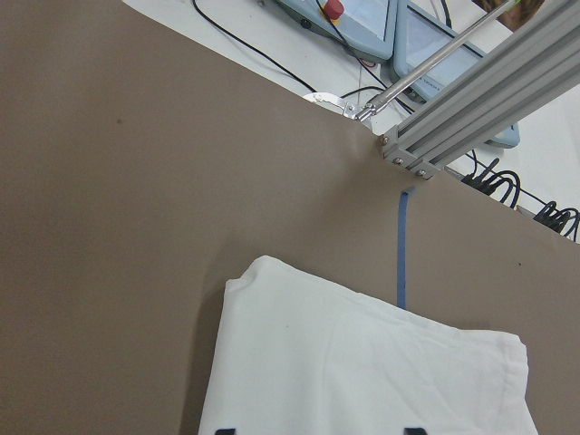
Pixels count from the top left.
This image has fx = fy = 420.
Question: How far away does the point at <78, 54> sit from the point where this was shot?
Answer: approximately 320 mm

Question: Which object has the greater depth, the point at <553, 202> or the point at <417, 344>?
Answer: the point at <553, 202>

Question: Camera distance of the point at <113, 82>?
Answer: approximately 326 mm

Question: Give me the depth of the point at <399, 290>.
Answer: approximately 390 mm

Question: What distance is the point at <342, 319> from the camera at?
Answer: approximately 345 mm

Question: The point at <131, 61> — depth?
Answer: approximately 342 mm

